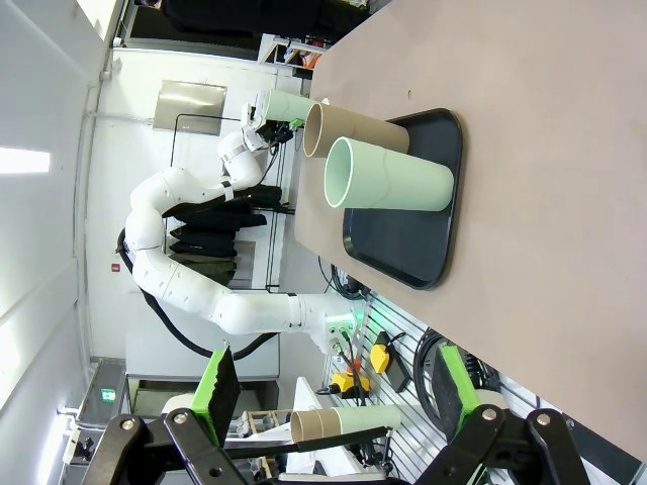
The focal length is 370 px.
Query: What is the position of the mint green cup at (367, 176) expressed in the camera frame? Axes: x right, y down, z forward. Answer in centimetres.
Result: (4.4, -8.6, 41.0)
